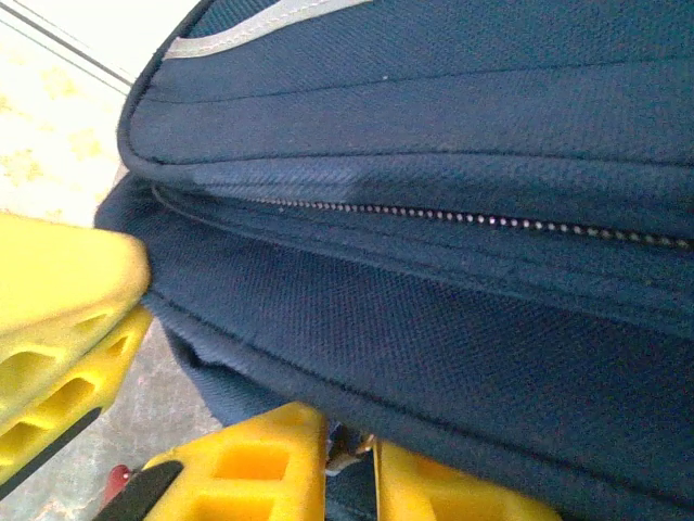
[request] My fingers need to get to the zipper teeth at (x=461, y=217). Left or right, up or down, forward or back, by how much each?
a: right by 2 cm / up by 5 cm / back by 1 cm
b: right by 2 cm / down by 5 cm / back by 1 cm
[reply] a
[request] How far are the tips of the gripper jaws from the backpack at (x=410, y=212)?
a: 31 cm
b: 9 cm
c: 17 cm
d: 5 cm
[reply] d
